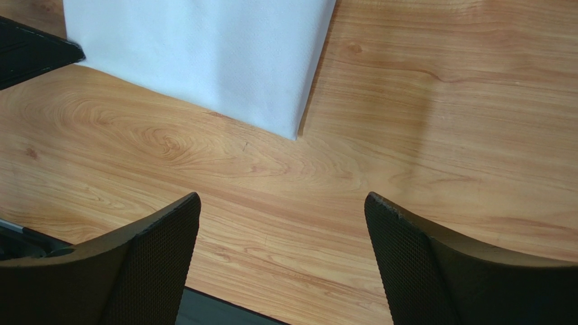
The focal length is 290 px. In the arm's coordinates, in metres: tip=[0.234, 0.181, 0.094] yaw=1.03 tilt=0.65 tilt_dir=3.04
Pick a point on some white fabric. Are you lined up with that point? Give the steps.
White fabric: pixel (223, 53)
Going straight down, the gripper lands at: (318, 153)
Offset right in the image ≈ -0.066 m
Offset up in the image ≈ 0.073 m
Image right, in the arm's axes = (cos(yaw), sin(yaw)) = (cos(1.03), sin(1.03)) = (0.515, 0.857)
Image up, in the arm's axes = (-sin(yaw), cos(yaw)) = (-0.857, 0.515)
Move = offset right × image right + offset up × image up = -0.066 × (0.515, 0.857) + 0.073 × (-0.857, 0.515) = (-0.097, -0.019) m
Target = tip + move = (0.234, 0.181) + (-0.097, -0.019) = (0.137, 0.162) m
Distance to move = √((-0.097)² + (-0.019)²) = 0.099 m
Lined up (within 0.02 m)? 0.099 ≥ 0.02, so no
